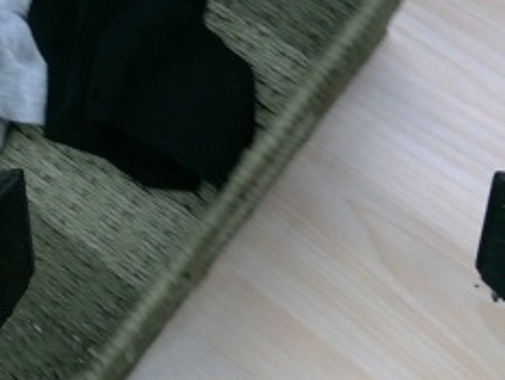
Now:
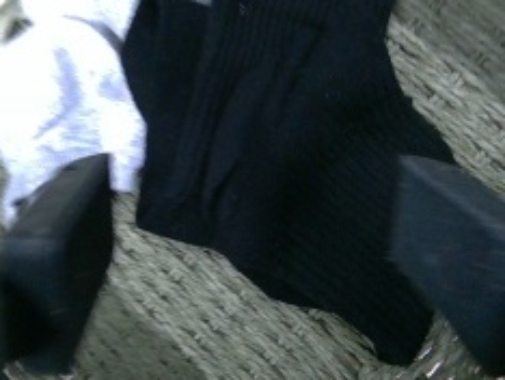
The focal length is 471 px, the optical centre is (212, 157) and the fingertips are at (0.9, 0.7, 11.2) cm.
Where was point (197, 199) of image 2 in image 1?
[83, 109]
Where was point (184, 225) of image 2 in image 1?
[77, 133]
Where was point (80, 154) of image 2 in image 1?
[4, 99]
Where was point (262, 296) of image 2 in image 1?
[142, 193]
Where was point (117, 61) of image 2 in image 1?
[28, 28]
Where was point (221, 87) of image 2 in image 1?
[92, 35]
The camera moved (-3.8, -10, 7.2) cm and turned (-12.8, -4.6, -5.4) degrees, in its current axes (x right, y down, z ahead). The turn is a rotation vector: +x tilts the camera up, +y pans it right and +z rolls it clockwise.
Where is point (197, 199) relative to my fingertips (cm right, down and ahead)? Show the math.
In image 1: (83, 109)
Lens distortion: small
Without the rotation = (83, 109) rotated by (12.8, 4.6, 5.4) degrees = (128, -10)
Shift in y = -10 − 199 = -209 px
Pixels from centre = -10 − 157 = -167 px
Depth = (focal length × move down − pixels from centre × move ahead) / shift = (471 × (-10) − (-167) × 7.2) / (-209) = (-4710 − (-1202.4)) / (-209) = -3507.6 / (-209) = 16.8 cm
Right of the camera = (x − centre x) × depth / focal length = (197 − 212) × 16.8 / 471 = -0.5 cm
Down from the camera = (y − centre y) × depth / focal length = (199 − 157) × 16.8 / 471 = 1.5 cm
From the fingertips = (right, down, depth) − fingertips = (-0.5, 1.5, 16.8) − (0.9, 0.7, 11.2) = (-1.4, 0.8, 5.6) cm
Between the fingers? no
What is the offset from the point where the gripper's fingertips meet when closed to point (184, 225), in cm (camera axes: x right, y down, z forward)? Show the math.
In image 1: (77, 133)
Lens distortion: small
Without the rotation = (77, 133) rotated by (12.8, 4.6, 5.4) degrees = (121, 15)
Shift in y = 15 − 225 = -210 px
Pixels from centre = 15 − 157 = -142 px
Depth = (focal length × move down − pixels from centre × move ahead) / shift = (471 × (-10) − (-142) × 7.2) / (-210) = (-4710 − (-1022.4)) / (-210) = -3687.6 / (-210) = 17.6 cm
Right of the camera = (x − centre x) × depth / focal length = (184 − 212) × 17.6 / 471 = -1.0 cm
Down from the camera = (y − centre y) × depth / focal length = (225 − 157) × 17.6 / 471 = 2.5 cm
From the fingertips = (right, down, depth) − fingertips = (-1.0, 2.5, 17.6) − (0.9, 0.7, 11.2) = (-1.9, 1.8, 6.4) cm
Between the fingers? no
